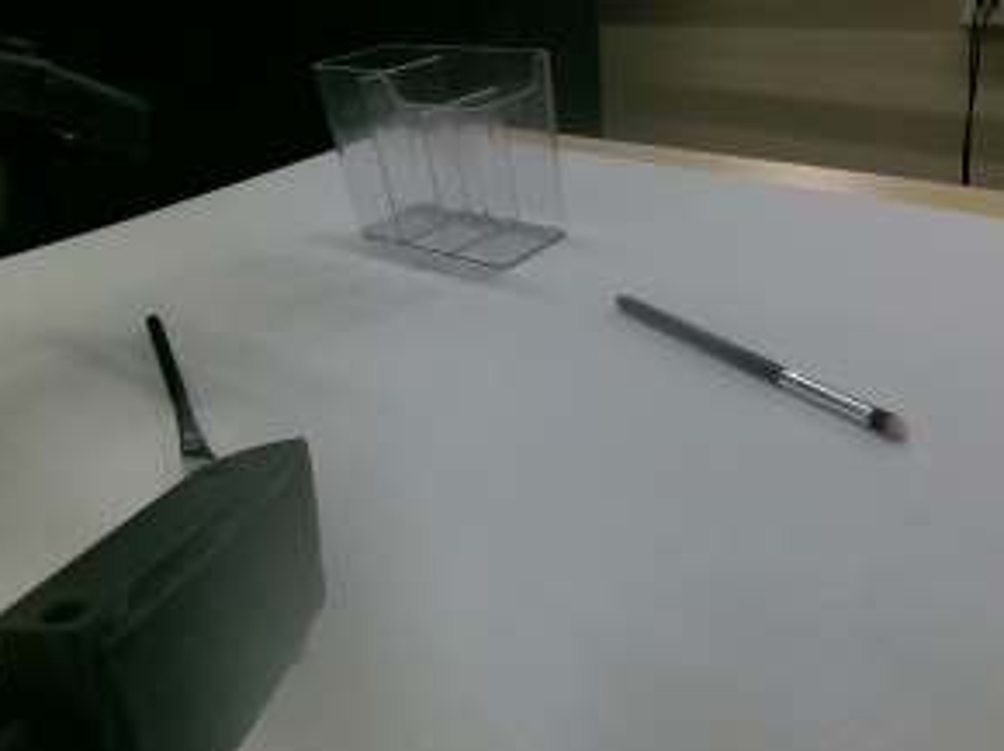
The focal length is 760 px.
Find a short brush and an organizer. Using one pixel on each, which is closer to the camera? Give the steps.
Short brush: at (174, 392), depth ~ 31.8 cm
Organizer: at (444, 157), depth ~ 38.6 cm
Comparison: 31.8 < 38.6
Closer: short brush
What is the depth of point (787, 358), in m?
0.311
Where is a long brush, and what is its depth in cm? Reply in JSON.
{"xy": [756, 365], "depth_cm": 30.1}
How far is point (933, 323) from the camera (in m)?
0.323
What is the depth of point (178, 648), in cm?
6.2
